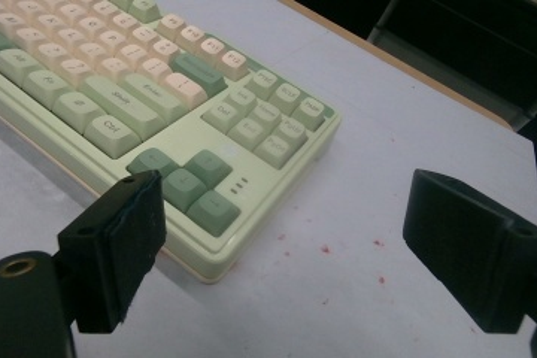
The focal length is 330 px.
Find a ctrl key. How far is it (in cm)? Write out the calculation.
Position in the image: (109, 133)
Edge pixels: (93, 122), (128, 149)
Apparent span = sqrt((128 - 93)^2 + (149 - 122)^2) = 44 px
Physical span: about 2.2 cm
Depth = focal length * physical span / apparent span = 330 * 2.2 / 44 = 16.5 cm
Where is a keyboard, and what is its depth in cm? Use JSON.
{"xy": [130, 93], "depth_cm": 18.8}
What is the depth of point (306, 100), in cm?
21.5
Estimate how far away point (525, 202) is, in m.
0.303
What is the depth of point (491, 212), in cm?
7.1
